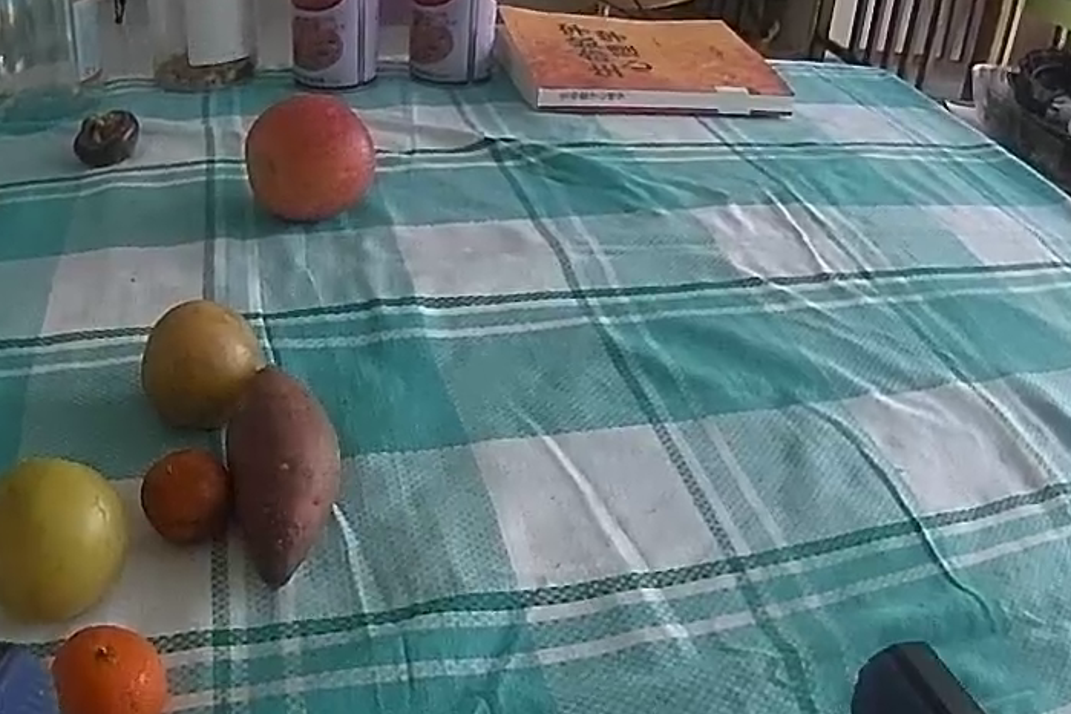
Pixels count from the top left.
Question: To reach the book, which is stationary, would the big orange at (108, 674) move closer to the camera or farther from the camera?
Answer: Farther

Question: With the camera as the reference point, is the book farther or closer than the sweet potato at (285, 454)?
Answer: Farther

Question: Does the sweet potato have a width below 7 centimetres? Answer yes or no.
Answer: Yes

